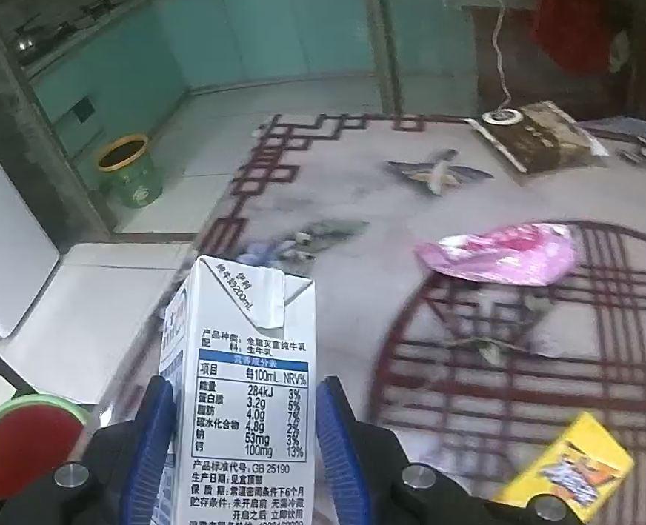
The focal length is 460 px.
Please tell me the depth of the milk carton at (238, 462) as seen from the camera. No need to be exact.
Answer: 10 centimeters
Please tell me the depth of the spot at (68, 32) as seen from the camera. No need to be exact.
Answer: 182 centimeters
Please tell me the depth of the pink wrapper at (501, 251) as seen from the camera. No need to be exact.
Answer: 40 centimeters
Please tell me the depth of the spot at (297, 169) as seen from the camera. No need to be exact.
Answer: 59 centimeters
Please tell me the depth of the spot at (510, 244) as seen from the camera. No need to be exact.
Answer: 40 centimeters
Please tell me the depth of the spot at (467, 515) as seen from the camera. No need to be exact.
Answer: 7 centimeters
